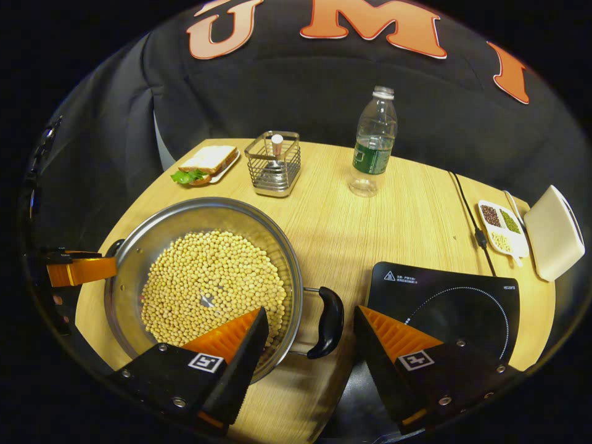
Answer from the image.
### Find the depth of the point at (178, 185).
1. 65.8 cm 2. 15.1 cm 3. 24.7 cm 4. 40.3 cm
4

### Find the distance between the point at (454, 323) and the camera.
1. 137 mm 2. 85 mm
1

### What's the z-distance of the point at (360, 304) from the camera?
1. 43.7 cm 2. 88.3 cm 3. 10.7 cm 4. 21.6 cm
4

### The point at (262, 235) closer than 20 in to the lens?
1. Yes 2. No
1

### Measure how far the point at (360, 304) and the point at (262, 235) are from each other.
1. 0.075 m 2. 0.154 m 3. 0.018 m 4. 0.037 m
2

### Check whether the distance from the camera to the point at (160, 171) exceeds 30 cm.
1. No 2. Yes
2

